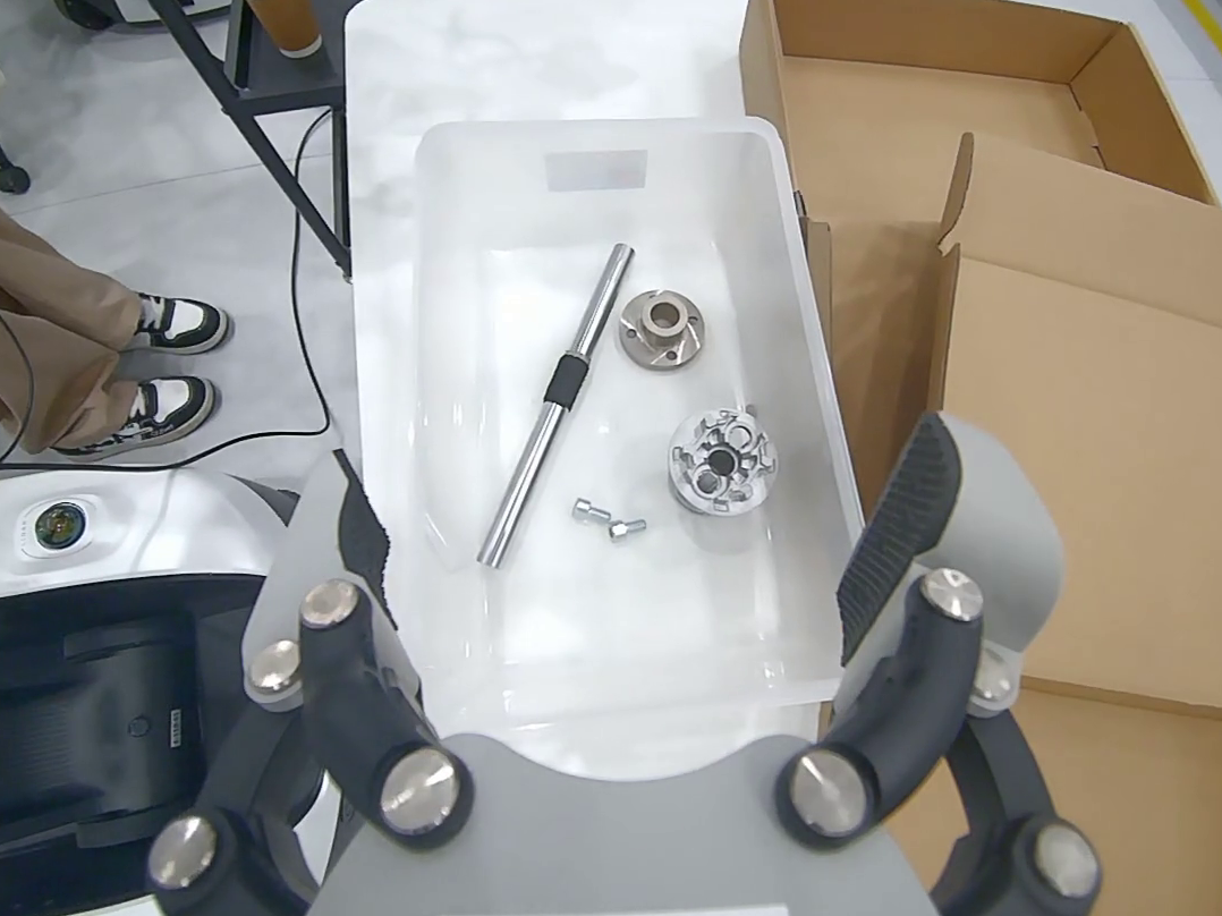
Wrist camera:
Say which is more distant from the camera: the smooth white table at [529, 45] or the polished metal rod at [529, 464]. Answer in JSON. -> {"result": "smooth white table"}
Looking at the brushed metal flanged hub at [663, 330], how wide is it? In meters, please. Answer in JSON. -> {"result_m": 0.055}
